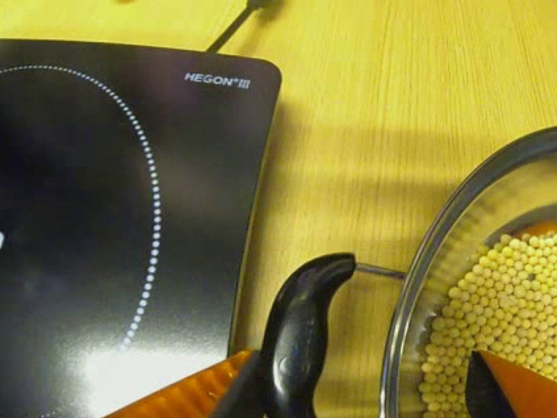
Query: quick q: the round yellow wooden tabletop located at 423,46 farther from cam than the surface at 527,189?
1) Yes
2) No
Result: 1)
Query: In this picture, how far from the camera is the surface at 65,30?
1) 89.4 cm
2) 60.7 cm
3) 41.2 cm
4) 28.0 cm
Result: 4)
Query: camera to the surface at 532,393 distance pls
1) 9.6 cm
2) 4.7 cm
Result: 1)
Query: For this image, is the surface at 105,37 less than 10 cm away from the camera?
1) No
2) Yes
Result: 1)
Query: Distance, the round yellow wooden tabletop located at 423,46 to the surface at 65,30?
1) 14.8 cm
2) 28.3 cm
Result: 2)
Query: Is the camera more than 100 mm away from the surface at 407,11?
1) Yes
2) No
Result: 1)
